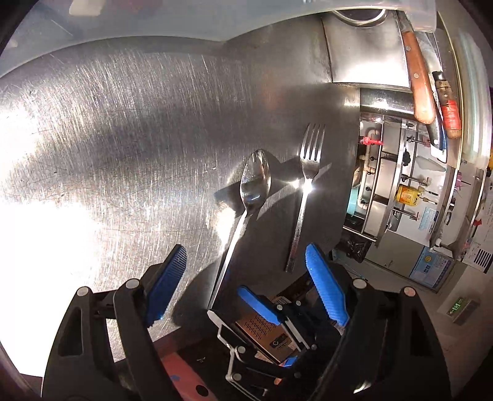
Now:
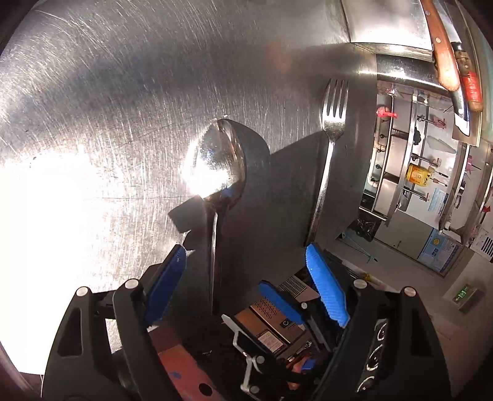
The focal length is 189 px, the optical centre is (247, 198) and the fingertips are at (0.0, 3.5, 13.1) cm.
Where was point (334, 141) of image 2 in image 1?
[310, 178]
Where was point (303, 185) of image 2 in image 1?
[284, 216]
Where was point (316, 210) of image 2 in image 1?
[294, 239]
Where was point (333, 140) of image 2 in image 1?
[309, 177]
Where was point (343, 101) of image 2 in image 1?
[319, 144]
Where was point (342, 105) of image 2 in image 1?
[317, 148]
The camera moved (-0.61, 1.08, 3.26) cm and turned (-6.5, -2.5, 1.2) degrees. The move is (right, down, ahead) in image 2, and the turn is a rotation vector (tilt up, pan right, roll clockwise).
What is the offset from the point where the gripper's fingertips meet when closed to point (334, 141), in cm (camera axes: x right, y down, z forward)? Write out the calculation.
Match in image 1: (310, 178)
Lens distortion: too large to triangulate
Depth ≈ 16.8 cm
Right of the camera ≈ 8.6 cm
Down from the camera ≈ -5.6 cm
From the fingertips = (right, down, depth) - fingertips = (8.6, -5.6, 16.8) - (0.0, 3.5, 13.1) = (8.6, -9.1, 3.7) cm
Is that point where the fingertips would close? no
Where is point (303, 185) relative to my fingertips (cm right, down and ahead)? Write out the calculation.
Match in image 1: (284, 216)
Lens distortion: too large to triangulate
Depth ≈ 17.6 cm
Right of the camera ≈ 5.4 cm
Down from the camera ≈ -1.2 cm
From the fingertips = (right, down, depth) - fingertips = (5.4, -1.2, 17.6) - (0.0, 3.5, 13.1) = (5.4, -4.7, 4.5) cm
Is that point where the fingertips would close? no
